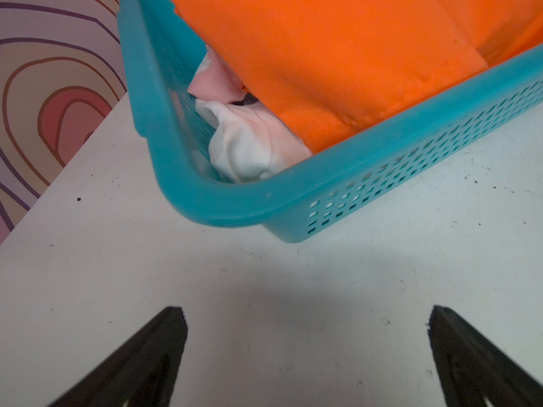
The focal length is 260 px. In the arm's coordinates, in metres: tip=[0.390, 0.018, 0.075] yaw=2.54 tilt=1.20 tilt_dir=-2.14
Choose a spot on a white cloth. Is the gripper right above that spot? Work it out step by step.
White cloth: pixel (250, 147)
Spot straight below the gripper: (313, 358)
Offset right in the image ≈ -0.027 m
Offset up in the image ≈ 0.075 m
Image right, in the arm's axes = (cos(yaw), sin(yaw)) = (cos(2.54), sin(2.54)) = (-0.824, 0.566)
Image up, in the arm's axes = (-sin(yaw), cos(yaw)) = (-0.566, -0.824)
Move = offset right × image right + offset up × image up = -0.027 × (-0.824, 0.566) + 0.075 × (-0.566, -0.824) = (-0.020, -0.077) m
Goal = tip + move = (0.390, 0.018) + (-0.020, -0.077) = (0.370, -0.059) m
Length of the move = √((-0.020)² + (-0.077)²) = 0.080 m
Lined up (within 0.02 m)? 0.080 ≥ 0.02, so no
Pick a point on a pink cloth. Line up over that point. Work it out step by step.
Pink cloth: pixel (213, 82)
Spot straight below the gripper: (313, 358)
Offset right in the image ≈ -0.070 m
Offset up in the image ≈ 0.159 m
Image right, in the arm's axes = (cos(yaw), sin(yaw)) = (cos(2.54), sin(2.54)) = (-0.824, 0.566)
Image up, in the arm's axes = (-sin(yaw), cos(yaw)) = (-0.566, -0.824)
Move = offset right × image right + offset up × image up = -0.070 × (-0.824, 0.566) + 0.159 × (-0.566, -0.824) = (-0.032, -0.171) m
Goal = tip + move = (0.390, 0.018) + (-0.032, -0.171) = (0.358, -0.153) m
Length of the move = √((-0.032)² + (-0.171)²) = 0.174 m
Already lined up (within 0.02 m)? 0.174 ≥ 0.02, so no
